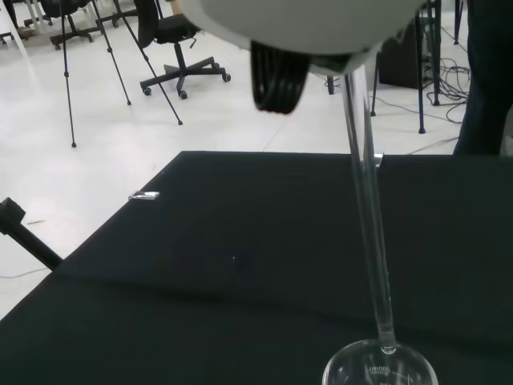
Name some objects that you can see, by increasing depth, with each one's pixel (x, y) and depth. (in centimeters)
1. silver metal clip: [377, 157]; 73.1 cm
2. silver metal clip: [137, 195]; 75.2 cm
3. black computer tower: [397, 62]; 283.9 cm
4. black office chair: [175, 29]; 320.1 cm

